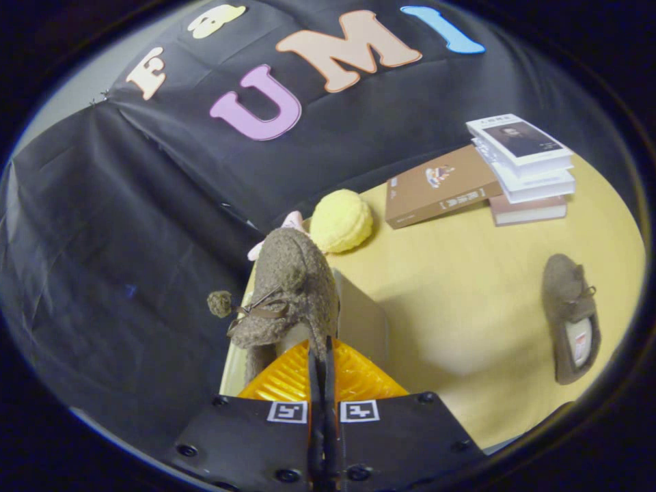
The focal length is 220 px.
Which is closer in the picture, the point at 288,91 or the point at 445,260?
the point at 445,260

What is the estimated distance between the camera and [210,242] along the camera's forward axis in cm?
78.9

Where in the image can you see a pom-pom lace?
(220, 303)

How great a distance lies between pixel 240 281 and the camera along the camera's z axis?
834 millimetres

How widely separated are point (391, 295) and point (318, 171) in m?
0.619

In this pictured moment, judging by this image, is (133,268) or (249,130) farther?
(249,130)

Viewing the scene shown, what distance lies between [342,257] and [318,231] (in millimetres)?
91

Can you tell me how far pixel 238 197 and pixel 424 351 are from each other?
948 millimetres

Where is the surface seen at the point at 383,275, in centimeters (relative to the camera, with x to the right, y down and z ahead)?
(11.1, 6.7, 43.1)

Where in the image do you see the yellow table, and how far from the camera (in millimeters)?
(469, 321), 273 millimeters

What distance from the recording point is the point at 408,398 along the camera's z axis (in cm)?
6.3

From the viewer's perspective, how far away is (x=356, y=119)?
62.3 centimetres

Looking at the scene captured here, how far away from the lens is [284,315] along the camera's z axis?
136mm

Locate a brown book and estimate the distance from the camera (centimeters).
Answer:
(439, 186), 41.9 centimeters

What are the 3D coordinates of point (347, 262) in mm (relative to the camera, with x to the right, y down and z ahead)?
(45, 44, 513)

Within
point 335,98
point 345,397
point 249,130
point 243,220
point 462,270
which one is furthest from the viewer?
point 243,220

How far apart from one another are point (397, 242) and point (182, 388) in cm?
77.0

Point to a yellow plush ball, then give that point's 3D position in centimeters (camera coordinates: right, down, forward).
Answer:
(341, 220), at (2.9, -6.4, 48.5)

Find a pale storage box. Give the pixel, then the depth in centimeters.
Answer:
[363,321], 27.7 centimeters

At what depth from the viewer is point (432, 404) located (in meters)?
0.056

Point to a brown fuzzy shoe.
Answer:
(292, 287)

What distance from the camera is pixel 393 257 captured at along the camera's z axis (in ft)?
1.465

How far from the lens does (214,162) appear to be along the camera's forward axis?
79.4cm
